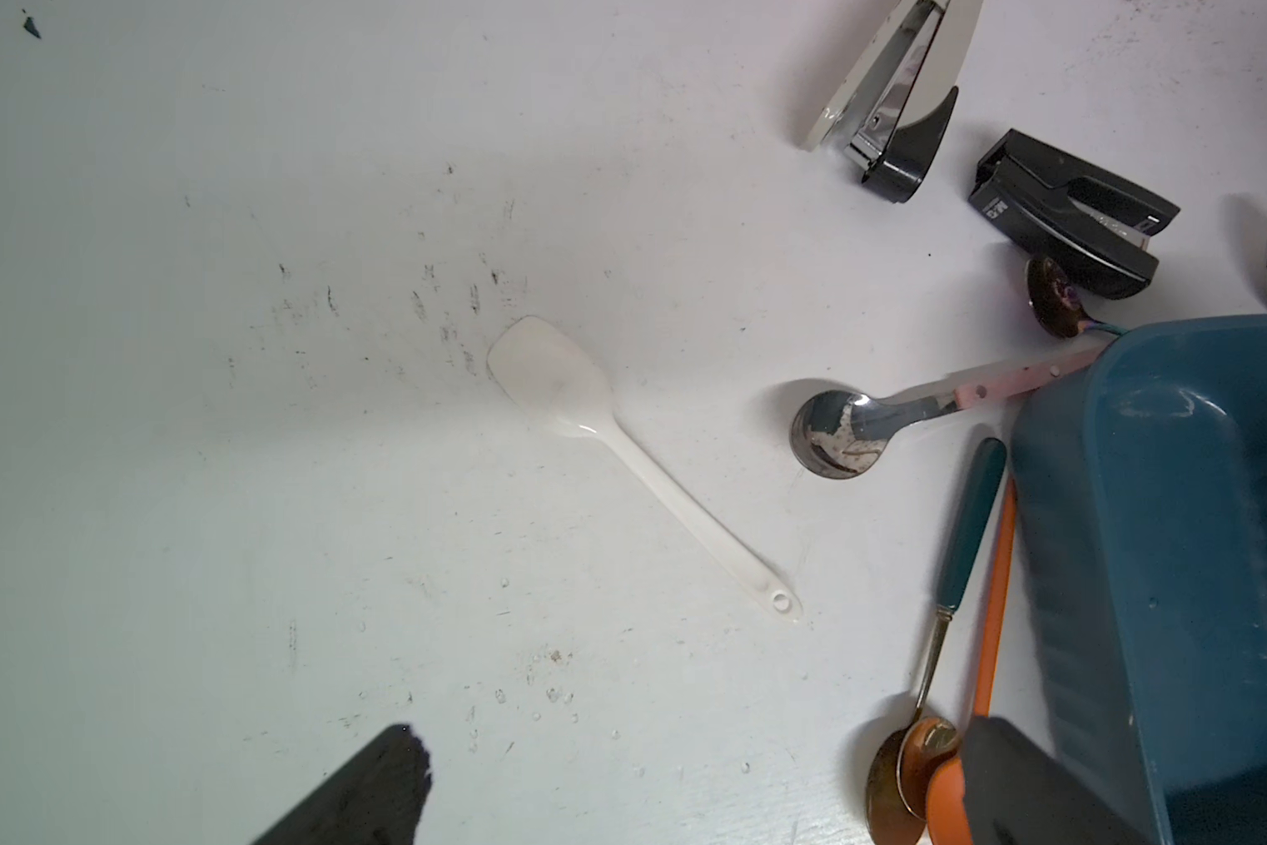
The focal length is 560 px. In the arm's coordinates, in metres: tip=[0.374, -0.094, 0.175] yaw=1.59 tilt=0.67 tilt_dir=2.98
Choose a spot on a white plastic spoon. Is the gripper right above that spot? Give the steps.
White plastic spoon: at (539, 363)
Spot straight below the gripper: (651, 622)
Gap right in the image ≈ -0.055 m
Gap up in the image ≈ 0.111 m
Image right, in the arm's axes = (cos(yaw), sin(yaw)) = (cos(1.59), sin(1.59)) = (-0.019, 1.000)
Image up, in the arm's axes = (-sin(yaw), cos(yaw)) = (-1.000, -0.019)
Move = gap right · image right + gap up · image up = -0.055 · (-0.019, 1.000) + 0.111 · (-1.000, -0.019) = (-0.110, -0.057) m
New position = tip + move = (0.374, -0.094) + (-0.110, -0.057) = (0.264, -0.151) m
Length of the move = √((-0.110)² + (-0.057)²) = 0.124 m
Lined up (within 0.02 m)? 0.124 ≥ 0.02, so no
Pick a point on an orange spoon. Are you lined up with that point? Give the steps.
Orange spoon: at (944, 800)
Spot straight below the gripper: (651, 622)
Gap right in the image ≈ 0.132 m
Gap up in the image ≈ -0.074 m
Image right, in the arm's axes = (cos(yaw), sin(yaw)) = (cos(1.59), sin(1.59)) = (-0.019, 1.000)
Image up, in the arm's axes = (-sin(yaw), cos(yaw)) = (-1.000, -0.019)
Move = gap right · image right + gap up · image up = 0.132 · (-0.019, 1.000) + (-0.074) · (-1.000, -0.019) = (0.071, 0.133) m
New position = tip + move = (0.374, -0.094) + (0.071, 0.133) = (0.445, 0.039) m
Length of the move = √(0.071² + 0.133²) = 0.151 m
Lined up (within 0.02 m)? 0.151 ≥ 0.02, so no
